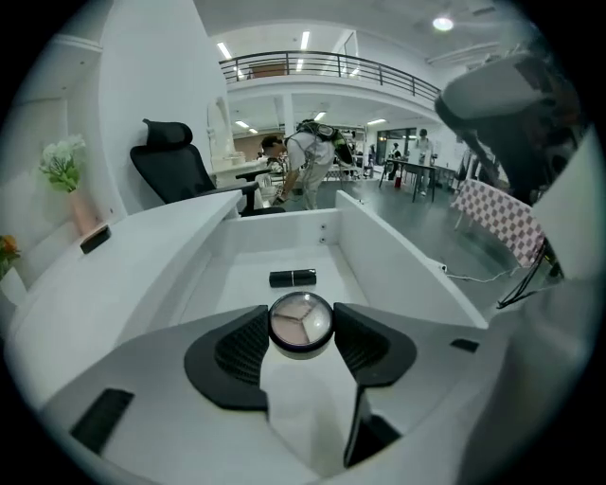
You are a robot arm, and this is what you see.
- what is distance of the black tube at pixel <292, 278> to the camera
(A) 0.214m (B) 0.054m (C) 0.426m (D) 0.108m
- (A)
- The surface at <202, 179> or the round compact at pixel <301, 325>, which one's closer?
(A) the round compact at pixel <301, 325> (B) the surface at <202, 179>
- (A)
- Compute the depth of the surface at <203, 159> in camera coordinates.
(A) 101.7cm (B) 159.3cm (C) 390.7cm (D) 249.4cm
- (A)
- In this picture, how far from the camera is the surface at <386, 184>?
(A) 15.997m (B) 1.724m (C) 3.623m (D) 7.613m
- (C)
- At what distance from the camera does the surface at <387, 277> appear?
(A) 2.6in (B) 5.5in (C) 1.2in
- (B)
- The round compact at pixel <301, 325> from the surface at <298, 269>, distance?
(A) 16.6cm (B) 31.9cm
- (A)
